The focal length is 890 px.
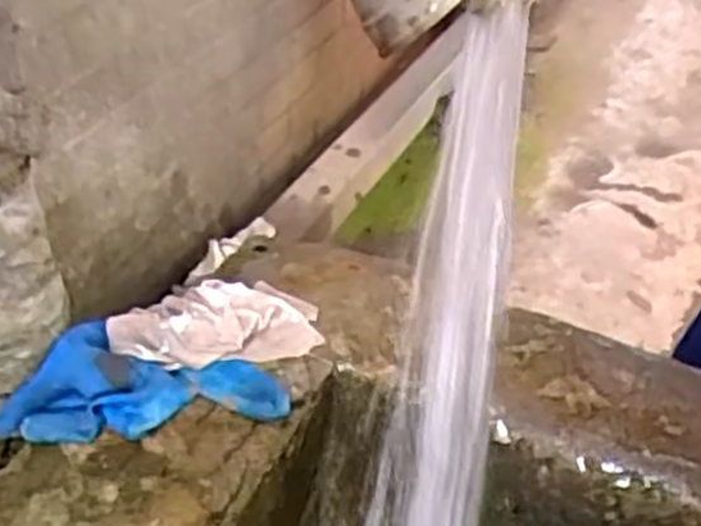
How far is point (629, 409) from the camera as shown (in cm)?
58.6

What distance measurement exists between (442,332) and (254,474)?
0.284 m

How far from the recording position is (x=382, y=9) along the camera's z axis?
0.833m

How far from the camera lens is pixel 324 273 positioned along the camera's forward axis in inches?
25.74

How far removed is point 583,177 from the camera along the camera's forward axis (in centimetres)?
125.6

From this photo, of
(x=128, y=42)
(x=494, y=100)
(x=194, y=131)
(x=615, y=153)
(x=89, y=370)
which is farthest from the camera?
(x=615, y=153)

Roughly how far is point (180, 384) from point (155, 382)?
15 millimetres

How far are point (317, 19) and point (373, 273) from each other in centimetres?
35.6

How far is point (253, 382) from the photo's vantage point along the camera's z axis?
1.840ft

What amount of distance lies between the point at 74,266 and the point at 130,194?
7.7 centimetres

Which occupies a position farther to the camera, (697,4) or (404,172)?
(697,4)

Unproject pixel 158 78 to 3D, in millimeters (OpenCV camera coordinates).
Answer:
(-157, -150, 727)

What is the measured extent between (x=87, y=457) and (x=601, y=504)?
31.8cm

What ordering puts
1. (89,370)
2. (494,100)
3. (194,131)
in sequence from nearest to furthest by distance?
(494,100) < (89,370) < (194,131)

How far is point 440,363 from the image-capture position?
27.6 cm

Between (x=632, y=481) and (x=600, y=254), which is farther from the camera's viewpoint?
(x=600, y=254)

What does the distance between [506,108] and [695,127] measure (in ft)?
3.918

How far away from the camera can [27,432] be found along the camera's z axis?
52.1 cm

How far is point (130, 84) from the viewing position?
2.290ft

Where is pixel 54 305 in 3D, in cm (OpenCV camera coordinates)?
(-17.6, 2.6, 53.0)

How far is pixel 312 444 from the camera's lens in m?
0.610

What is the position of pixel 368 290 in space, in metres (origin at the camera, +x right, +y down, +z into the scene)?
(0.013, 0.020, 0.647)

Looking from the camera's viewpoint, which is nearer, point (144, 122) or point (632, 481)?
point (632, 481)
